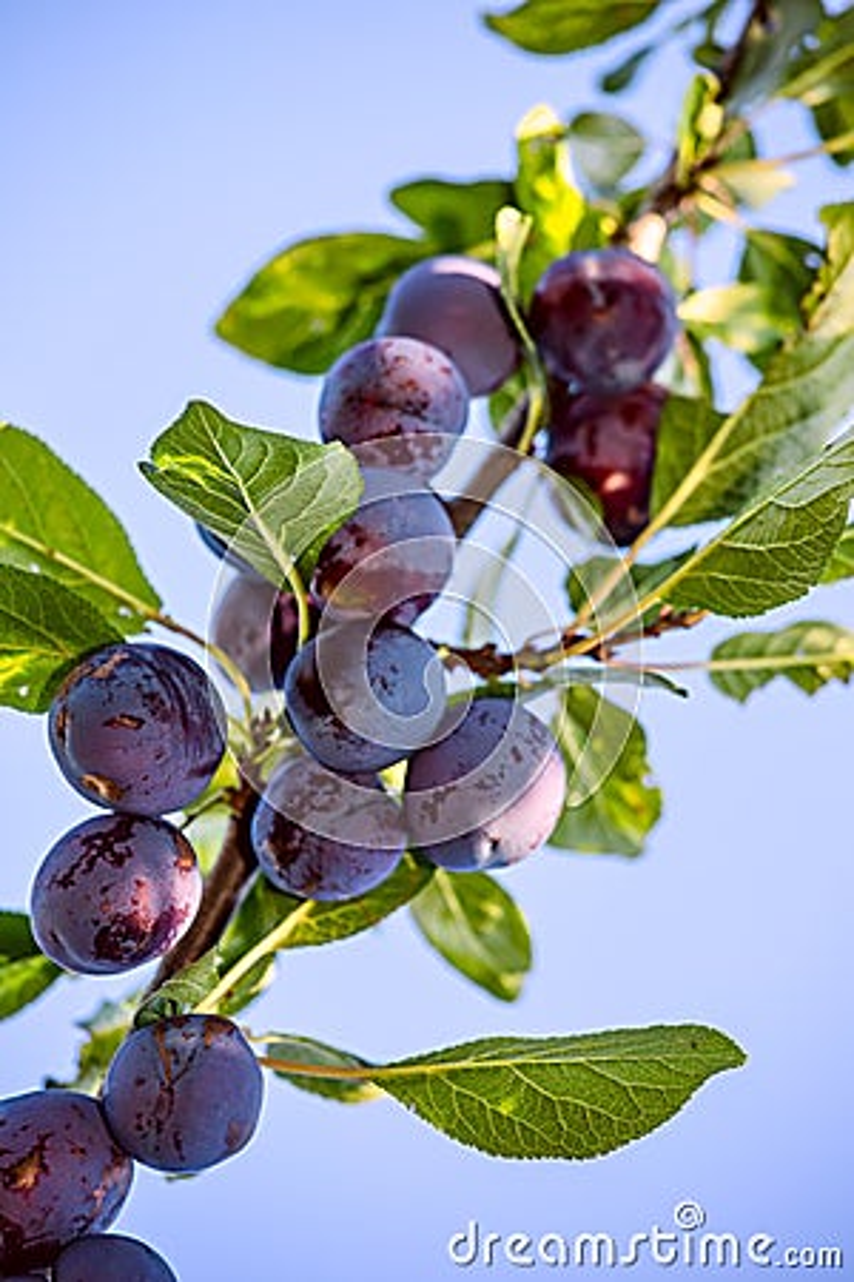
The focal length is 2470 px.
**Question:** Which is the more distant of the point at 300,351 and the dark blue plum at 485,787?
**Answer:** the point at 300,351

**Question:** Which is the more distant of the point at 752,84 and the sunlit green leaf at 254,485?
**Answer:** the point at 752,84

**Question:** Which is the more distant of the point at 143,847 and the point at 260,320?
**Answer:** the point at 260,320

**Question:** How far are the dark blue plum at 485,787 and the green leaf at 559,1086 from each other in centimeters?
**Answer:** 6.8 cm

